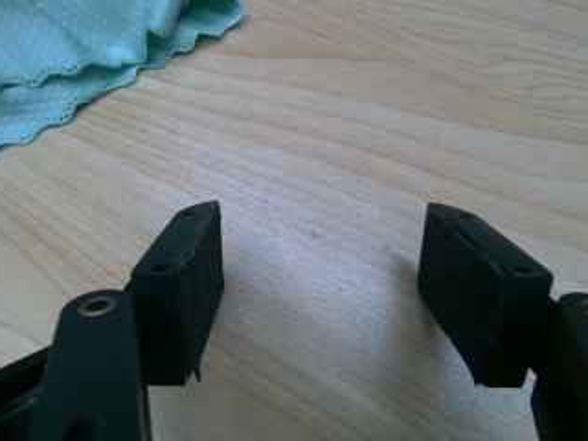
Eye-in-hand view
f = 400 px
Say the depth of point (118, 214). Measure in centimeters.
About 11.7 centimeters
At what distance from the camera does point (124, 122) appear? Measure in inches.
About 5.3 inches
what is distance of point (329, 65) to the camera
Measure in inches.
About 5.9 inches
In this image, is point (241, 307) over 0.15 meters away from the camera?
No
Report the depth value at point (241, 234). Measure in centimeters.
About 11.4 centimeters
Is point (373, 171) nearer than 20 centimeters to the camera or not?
Yes
